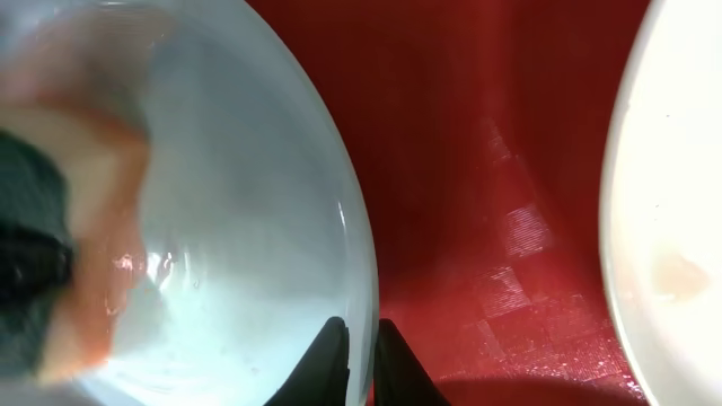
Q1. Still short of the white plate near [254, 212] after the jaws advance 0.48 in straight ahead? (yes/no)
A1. Yes

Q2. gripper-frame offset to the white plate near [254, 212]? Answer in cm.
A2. Left 3.2 cm / up 2.1 cm / forward 2.9 cm

